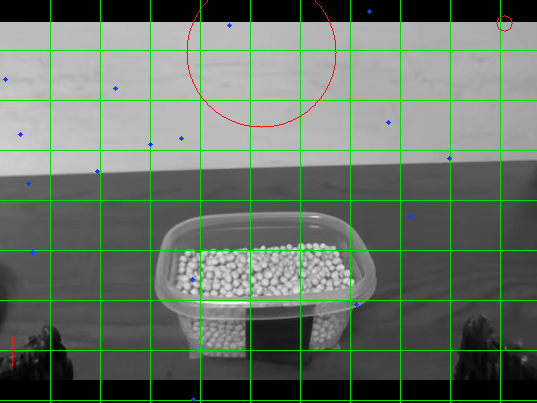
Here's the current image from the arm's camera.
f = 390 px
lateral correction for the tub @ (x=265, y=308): right by 0.6 cm
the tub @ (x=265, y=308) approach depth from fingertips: 13.8 cm
